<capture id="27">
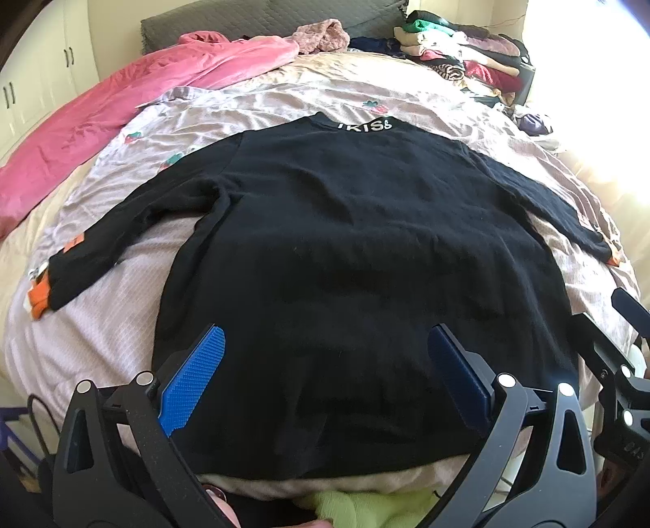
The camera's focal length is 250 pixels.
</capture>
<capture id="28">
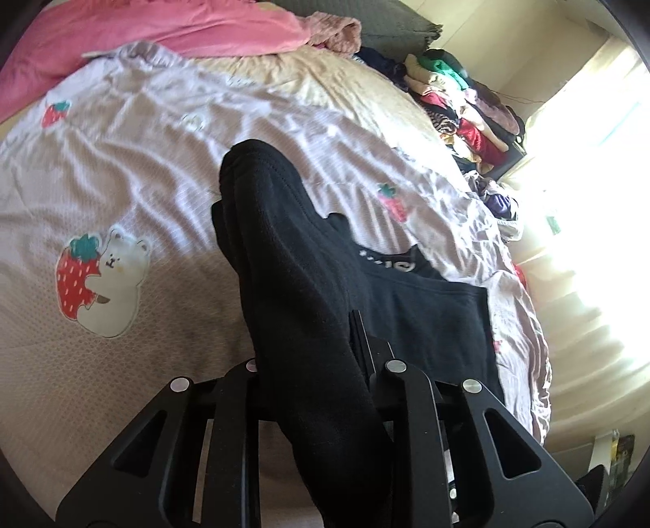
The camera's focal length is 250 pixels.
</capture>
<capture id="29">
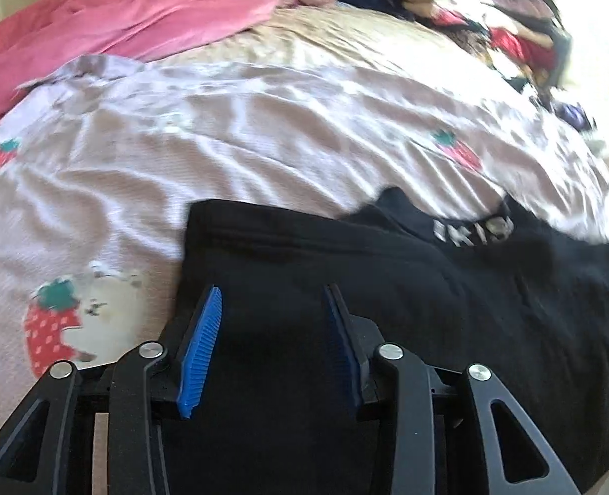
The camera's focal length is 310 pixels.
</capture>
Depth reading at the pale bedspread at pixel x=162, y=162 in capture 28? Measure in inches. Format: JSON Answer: {"answer_in": 7.8}
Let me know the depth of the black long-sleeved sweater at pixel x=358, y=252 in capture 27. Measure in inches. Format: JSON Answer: {"answer_in": 7.8}
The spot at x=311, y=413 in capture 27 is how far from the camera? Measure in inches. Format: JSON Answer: {"answer_in": 5.6}
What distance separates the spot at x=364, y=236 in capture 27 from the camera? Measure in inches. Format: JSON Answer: {"answer_in": 8.3}
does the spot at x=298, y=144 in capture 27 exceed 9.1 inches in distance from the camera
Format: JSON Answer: {"answer": true}
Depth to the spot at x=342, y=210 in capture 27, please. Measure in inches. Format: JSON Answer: {"answer_in": 9.4}
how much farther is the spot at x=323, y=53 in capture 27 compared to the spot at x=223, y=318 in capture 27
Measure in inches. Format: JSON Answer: {"answer_in": 38.6}
